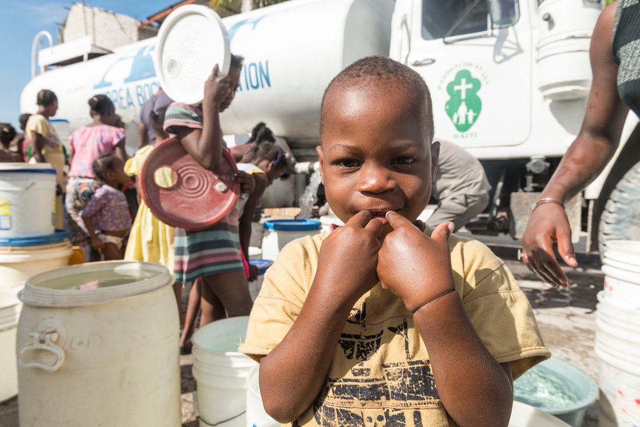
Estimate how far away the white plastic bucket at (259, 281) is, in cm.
285.9
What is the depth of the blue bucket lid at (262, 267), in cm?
296.3
